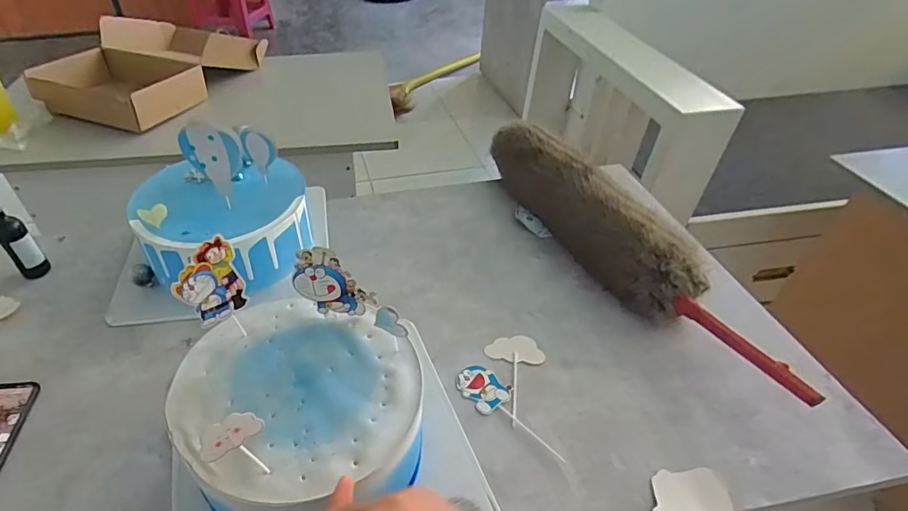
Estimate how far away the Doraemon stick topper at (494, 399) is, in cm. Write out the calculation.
Endpoints: (461, 370), (565, 462)
True span ≈ 13.8 cm
Span in the image = sqrt((565 - 461)^2 + (462 - 370)^2) = 139 px
Focal length ≈ 500 px
Distance = focal length * true span / span in the image = 500 * 13.8 / 139 = 49.6 cm
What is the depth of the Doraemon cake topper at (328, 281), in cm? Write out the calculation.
Endpoints: (298, 251), (360, 315)
True span ≈ 7.5 cm
Span in the image = sqrt((360 - 298)^2 + (315 - 251)^2) = 89 px
Distance = focal length * true span / span in the image = 500 * 7.5 / 89 = 42.1 cm
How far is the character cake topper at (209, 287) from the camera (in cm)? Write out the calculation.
Endpoints: (173, 295), (230, 243)
True span ≈ 6.1 cm
Span in the image = sqrt((230 - 173)^2 + (295 - 243)^2) = 77 px
Distance = focal length * true span / span in the image = 500 * 6.1 / 77 = 39.6 cm
